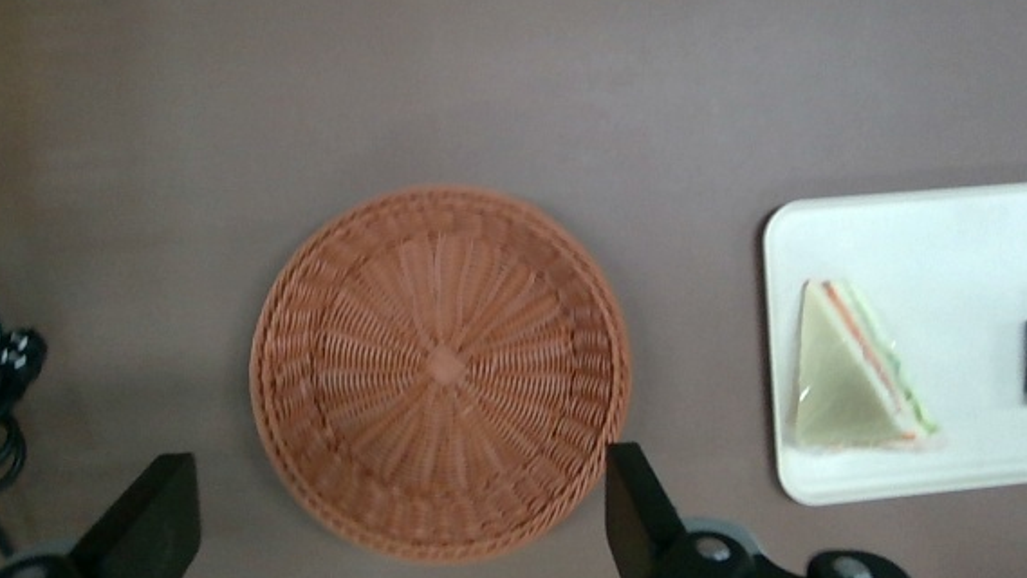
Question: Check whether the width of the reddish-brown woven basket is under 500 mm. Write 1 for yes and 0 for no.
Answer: 1

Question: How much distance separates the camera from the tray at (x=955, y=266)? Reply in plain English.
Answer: Its depth is about 620 mm.

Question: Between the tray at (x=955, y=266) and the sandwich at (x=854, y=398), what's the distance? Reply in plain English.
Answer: Looks like 149 mm.

